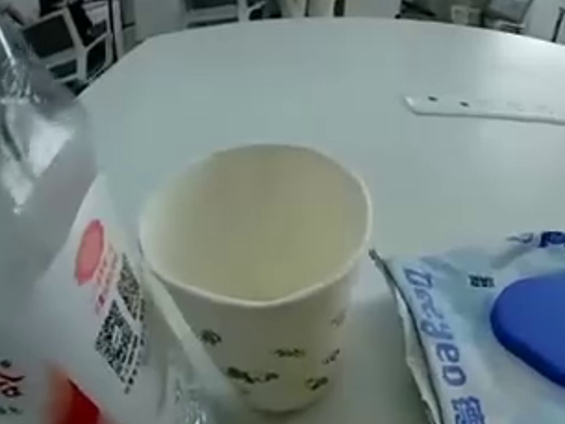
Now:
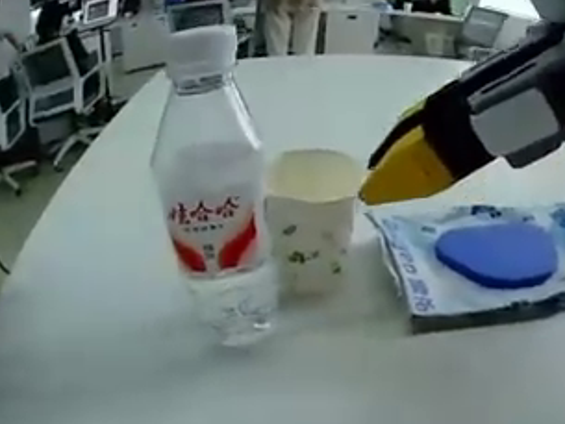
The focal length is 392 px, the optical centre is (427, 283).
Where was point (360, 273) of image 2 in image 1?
[366, 365]
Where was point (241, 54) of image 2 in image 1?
[254, 18]
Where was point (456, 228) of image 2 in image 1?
[522, 278]
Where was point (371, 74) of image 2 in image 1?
[395, 41]
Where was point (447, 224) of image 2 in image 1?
[508, 270]
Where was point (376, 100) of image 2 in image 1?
[399, 69]
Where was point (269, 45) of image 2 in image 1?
[284, 11]
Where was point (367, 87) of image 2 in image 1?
[387, 53]
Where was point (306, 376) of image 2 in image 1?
out of view
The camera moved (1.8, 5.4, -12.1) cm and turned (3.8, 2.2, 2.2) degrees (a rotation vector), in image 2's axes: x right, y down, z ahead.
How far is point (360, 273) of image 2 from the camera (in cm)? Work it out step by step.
Same point in image 1: (366, 365)
Lens distortion: small
Corrected for the turn = (366, 365) rotated by (-3.8, -2.2, -2.2) degrees = (353, 396)
Disparity in y = 396 - 273 = 123 px
Pixels from centre = 396 - 283 = 113 px
Depth = (focal length * move down - pixels from centre * move ahead) / disparity = (392 * 5.4 - 113 * (-12.1)) / 123 = (2116.8 - (-1367.3)) / 123 = 3484.1 / 123 = 28.3 cm
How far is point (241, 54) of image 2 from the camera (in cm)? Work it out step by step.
Same point in image 1: (254, 18)
Lens distortion: too large to triangulate
Depth: about 209.1 cm
